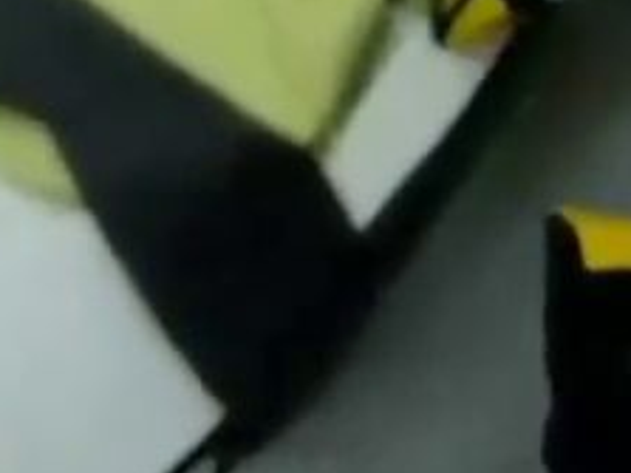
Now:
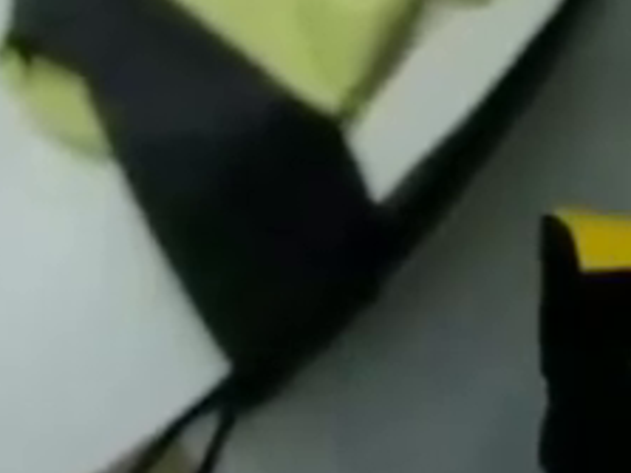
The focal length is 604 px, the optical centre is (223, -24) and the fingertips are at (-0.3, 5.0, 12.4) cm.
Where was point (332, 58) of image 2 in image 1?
[299, 86]
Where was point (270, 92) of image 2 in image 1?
[237, 125]
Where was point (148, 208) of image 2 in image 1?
[124, 255]
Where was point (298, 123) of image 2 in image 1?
[271, 157]
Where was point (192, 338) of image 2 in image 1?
[181, 385]
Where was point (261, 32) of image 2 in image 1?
[223, 64]
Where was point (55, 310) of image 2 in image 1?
[36, 365]
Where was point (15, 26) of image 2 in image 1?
out of view
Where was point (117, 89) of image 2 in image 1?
[81, 134]
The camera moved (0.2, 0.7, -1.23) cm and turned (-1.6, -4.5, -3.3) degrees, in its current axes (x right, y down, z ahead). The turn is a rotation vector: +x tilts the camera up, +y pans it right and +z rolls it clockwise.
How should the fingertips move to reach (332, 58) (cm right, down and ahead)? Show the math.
Same point in image 1: (299, 86)
Lens distortion: small
With the camera's turn undone = (299, 86) rotated by (1.6, 4.5, 3.3) degrees = (341, 76)
Disparity in y = 76 - 58 = 18 px
Pixels from centre = 76 - (-24) = 100 px
Depth = (focal length × move down - pixels from centre × move ahead) / disparity = (604 × 0.7 - 100 × (-1.23)) / 18 = (422.8 - (-123)) / 18 = 545.8 / 18 = 30.3 cm
Right of the camera ≈ 5.6 cm
Down from the camera ≈ 4.2 cm
From the fingertips = (right, down, depth) - fingertips = (5.6, 4.2, 30.3) - (-0.3, 5.0, 12.4) = (5.9, -0.8, 17.9) cm
If I closed now, would that point be between the fingertips? no
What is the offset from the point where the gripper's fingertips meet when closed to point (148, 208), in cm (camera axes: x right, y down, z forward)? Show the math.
Same point in image 1: (124, 255)
Lens distortion: too large to triangulate
Estimated depth ≈ 24.8 cm
Right of the camera ≈ -3.3 cm
Down from the camera ≈ 10.1 cm
From the fingertips = (right, down, depth) - fingertips = (-3.3, 10.1, 24.8) - (-0.3, 5.0, 12.4) = (-3.0, 5.1, 12.4) cm
If I closed now, would that point be between the fingertips? no
